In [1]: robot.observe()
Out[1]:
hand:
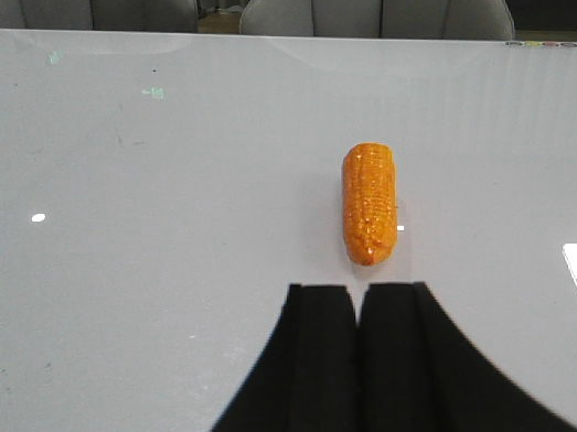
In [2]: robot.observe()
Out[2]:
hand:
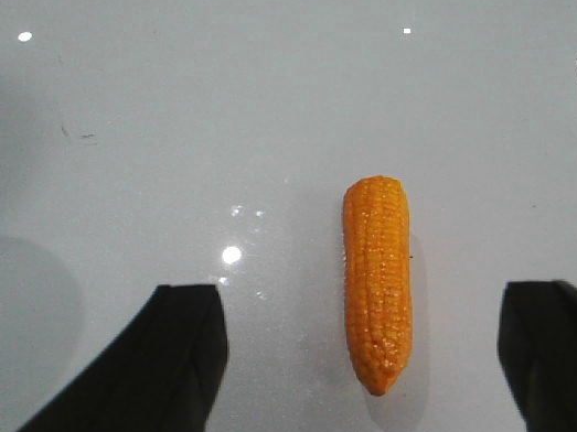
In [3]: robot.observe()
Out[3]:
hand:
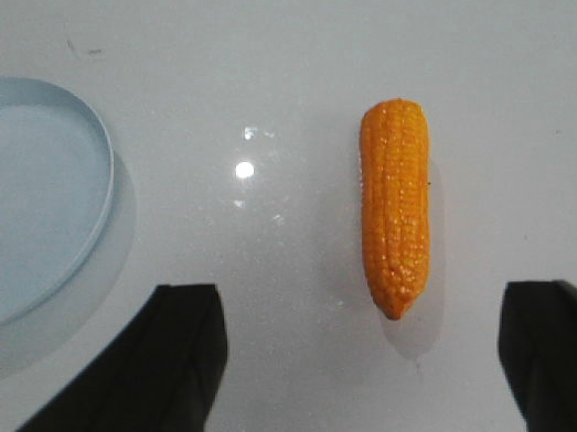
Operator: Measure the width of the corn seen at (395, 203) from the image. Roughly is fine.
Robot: 39 mm wide.
